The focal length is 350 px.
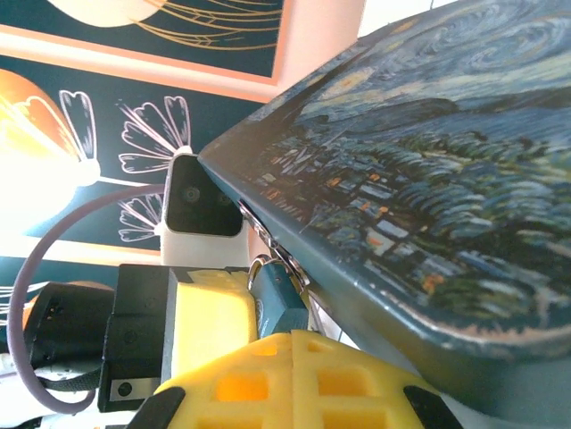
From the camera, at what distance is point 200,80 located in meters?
0.58

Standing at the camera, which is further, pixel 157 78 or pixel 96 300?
pixel 157 78

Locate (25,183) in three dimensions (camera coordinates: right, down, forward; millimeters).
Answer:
(-453, -60, 608)

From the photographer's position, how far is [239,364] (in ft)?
0.24

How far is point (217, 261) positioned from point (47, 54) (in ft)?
1.82

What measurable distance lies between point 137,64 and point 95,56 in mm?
65

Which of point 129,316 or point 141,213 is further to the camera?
point 141,213

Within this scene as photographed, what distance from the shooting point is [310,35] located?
0.57m

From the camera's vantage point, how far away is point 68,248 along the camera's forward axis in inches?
26.00

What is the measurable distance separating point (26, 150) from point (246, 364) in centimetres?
68.6

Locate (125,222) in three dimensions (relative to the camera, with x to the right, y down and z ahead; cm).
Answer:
(-29.9, 0.9, 65.6)

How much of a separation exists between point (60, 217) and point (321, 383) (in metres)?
0.71

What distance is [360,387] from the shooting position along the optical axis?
0.07 meters

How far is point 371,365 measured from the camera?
70 mm

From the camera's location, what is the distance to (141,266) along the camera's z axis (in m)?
0.17

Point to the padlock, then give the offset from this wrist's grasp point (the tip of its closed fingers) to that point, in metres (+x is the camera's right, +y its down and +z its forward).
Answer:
(282, 308), offset (-0.003, -0.008, 0.009)

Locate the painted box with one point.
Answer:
(428,179)

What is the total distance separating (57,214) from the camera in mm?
634

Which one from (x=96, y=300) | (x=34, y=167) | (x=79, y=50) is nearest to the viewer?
(x=96, y=300)
